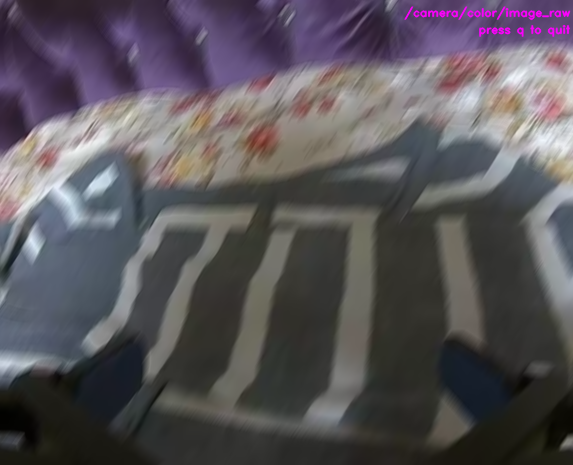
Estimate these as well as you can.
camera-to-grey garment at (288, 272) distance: 8.7 inches
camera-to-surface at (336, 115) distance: 12.9 inches
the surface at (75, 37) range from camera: 19.1 inches
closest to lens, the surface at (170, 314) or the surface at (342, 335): the surface at (342, 335)
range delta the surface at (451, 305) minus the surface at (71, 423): 4.5 inches
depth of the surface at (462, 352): 4.4 inches
